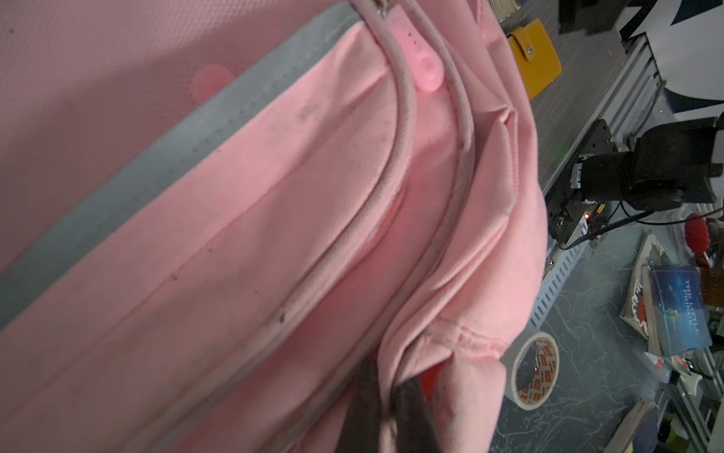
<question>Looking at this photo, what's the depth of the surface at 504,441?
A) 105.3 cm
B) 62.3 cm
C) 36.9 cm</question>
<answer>C</answer>
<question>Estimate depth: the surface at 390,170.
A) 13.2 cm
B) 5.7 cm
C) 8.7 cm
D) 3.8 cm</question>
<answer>C</answer>
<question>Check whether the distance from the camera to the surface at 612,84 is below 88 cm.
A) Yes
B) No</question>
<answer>A</answer>
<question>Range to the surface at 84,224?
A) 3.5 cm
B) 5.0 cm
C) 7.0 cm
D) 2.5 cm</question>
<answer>C</answer>
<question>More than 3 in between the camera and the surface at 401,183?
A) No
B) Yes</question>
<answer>B</answer>
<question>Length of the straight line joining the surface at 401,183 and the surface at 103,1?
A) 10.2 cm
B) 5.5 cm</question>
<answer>A</answer>
